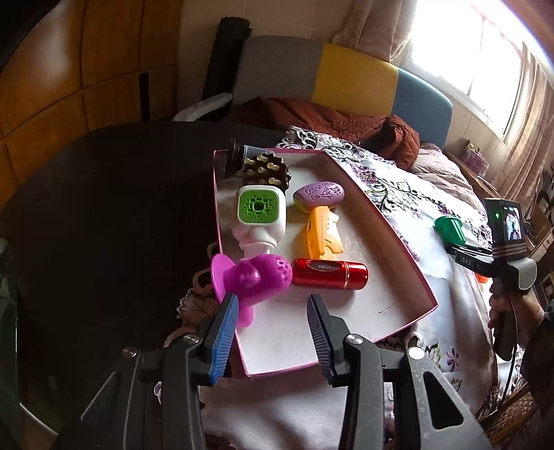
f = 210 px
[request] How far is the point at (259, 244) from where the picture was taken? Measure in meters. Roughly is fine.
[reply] 0.18 m
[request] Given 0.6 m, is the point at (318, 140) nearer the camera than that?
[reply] yes
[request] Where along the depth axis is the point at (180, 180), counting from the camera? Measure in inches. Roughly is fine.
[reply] 11 in
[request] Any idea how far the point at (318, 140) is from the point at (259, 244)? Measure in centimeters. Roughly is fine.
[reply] 33 cm
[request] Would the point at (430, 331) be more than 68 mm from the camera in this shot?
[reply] yes
